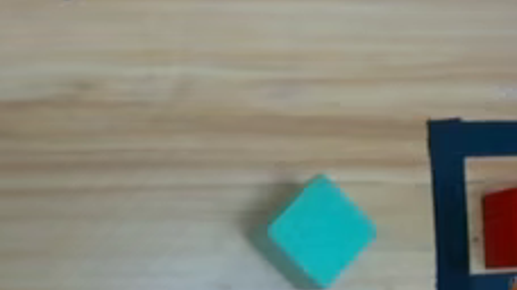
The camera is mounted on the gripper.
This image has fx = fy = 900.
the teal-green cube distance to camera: 42.1 centimetres
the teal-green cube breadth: 3.9 centimetres
